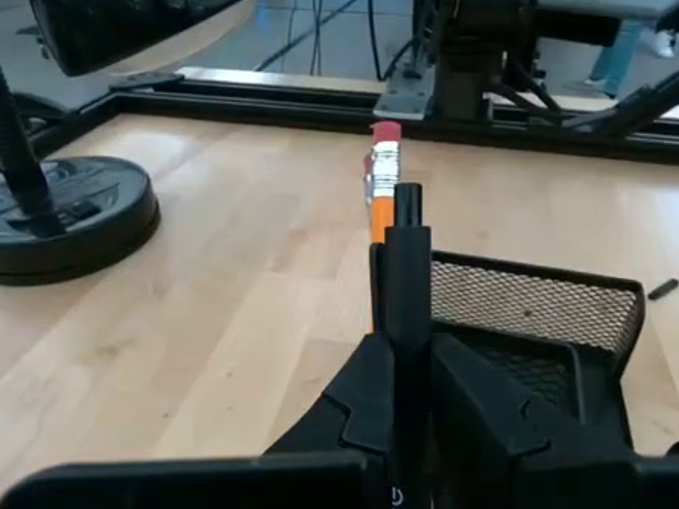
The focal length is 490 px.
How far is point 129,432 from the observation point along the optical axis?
0.22 m

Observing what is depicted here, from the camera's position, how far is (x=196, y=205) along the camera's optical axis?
38.5 cm

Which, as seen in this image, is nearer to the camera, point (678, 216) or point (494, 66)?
point (678, 216)

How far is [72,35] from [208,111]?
298 mm

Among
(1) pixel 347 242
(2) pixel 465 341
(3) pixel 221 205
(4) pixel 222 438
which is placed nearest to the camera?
(4) pixel 222 438

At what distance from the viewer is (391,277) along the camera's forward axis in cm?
10.4

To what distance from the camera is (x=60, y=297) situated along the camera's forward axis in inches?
11.81

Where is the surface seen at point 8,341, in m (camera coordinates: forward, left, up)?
(0.271, 0.178, -0.047)

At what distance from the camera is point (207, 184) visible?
41.3 cm

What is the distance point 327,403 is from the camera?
0.07 m

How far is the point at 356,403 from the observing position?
0.07 meters

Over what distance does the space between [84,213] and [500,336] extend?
10.45 inches

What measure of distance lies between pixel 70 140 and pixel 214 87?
16.4 centimetres

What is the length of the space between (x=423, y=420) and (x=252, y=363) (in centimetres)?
17.1

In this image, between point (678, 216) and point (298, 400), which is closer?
point (298, 400)

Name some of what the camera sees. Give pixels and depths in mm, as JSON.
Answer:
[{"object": "thin dark pen", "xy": [404, 248], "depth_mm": 105}]

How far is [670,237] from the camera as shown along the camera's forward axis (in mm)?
336

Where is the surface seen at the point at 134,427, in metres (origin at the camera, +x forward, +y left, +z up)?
(0.224, 0.092, -0.078)
